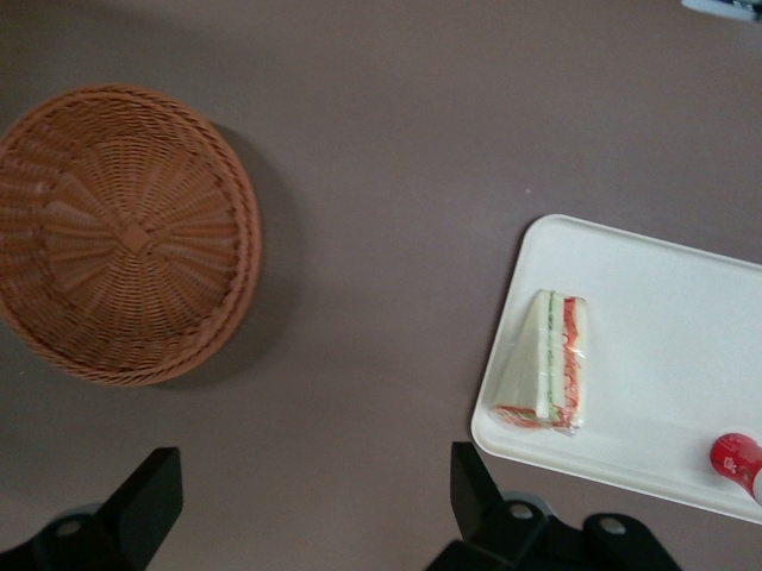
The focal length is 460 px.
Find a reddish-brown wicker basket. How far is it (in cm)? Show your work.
Location: (114, 232)
Edges: (130, 87), (130, 384)
Apparent size = 384 - 87 = 297 px
Physical size: about 28.9 cm
Distance from the camera = focal length * physical size / apparent size = 460 * 28.9 / 297 = 44.8 cm
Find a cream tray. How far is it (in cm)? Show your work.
Location: (667, 345)
Edges: (612, 485), (675, 244)
Apparent size = sqrt((675 - 612)^2 + (485 - 244)^2) = 249 px
Physical size: about 26.8 cm
Distance from the camera = focal length * physical size / apparent size = 460 * 26.8 / 249 = 49.5 cm
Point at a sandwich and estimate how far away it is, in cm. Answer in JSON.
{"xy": [545, 376], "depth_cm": 41.3}
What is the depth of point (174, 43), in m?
0.482
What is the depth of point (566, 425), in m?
0.392
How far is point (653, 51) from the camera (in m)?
0.459
